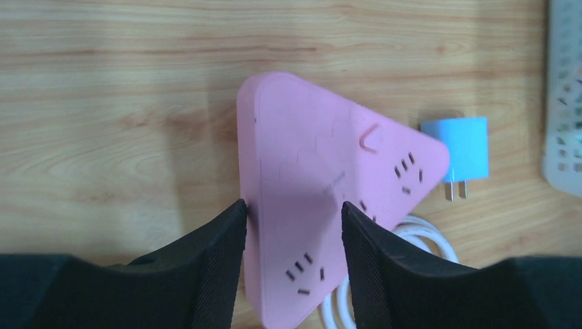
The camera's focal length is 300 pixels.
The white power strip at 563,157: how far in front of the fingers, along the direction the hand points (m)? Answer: 0.077 metres.
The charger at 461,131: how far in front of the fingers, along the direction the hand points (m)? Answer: 0.065 metres.
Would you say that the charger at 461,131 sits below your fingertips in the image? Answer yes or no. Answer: No.
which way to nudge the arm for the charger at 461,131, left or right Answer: Right.
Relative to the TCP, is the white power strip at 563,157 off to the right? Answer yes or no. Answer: Yes.
